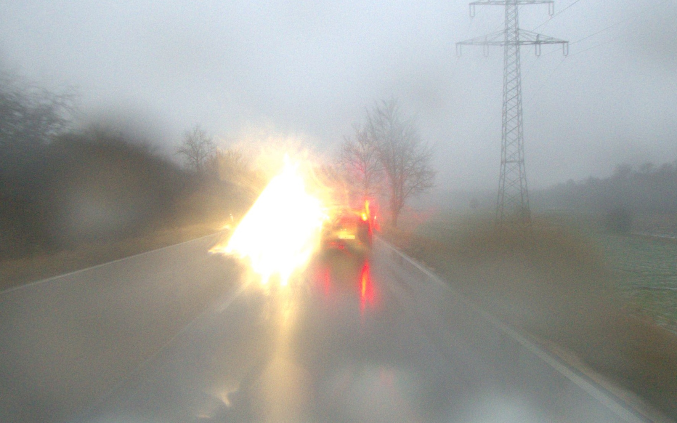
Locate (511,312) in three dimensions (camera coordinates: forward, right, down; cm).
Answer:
(888, 250, 139)

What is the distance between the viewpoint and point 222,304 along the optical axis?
9.31 m

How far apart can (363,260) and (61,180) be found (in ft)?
40.7

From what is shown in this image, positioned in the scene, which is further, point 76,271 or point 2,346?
point 76,271

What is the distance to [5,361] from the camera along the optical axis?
19.7 ft

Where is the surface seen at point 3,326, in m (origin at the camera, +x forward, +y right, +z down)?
(7.57, -4.08, 1.33)

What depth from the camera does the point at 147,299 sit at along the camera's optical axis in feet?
31.0

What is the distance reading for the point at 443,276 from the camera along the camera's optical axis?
13705mm

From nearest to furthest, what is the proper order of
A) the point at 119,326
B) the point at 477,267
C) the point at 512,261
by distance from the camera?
the point at 119,326, the point at 512,261, the point at 477,267

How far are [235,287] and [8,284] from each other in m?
3.98

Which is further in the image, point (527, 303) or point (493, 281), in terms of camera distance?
point (493, 281)

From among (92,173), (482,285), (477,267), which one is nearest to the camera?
(482,285)

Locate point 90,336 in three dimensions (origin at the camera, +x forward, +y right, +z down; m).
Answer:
(6.83, -2.72, 1.31)

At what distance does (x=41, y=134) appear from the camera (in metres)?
22.7

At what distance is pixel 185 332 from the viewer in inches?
292

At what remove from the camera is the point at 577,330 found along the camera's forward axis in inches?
292

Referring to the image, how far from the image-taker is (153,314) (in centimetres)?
829

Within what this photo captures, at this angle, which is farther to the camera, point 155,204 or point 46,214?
point 155,204

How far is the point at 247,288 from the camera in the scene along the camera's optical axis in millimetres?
11309

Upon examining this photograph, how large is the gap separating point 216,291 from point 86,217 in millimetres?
15996

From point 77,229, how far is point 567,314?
19.8 metres

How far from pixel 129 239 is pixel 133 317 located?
1696 cm

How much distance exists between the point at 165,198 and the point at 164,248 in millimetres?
14951
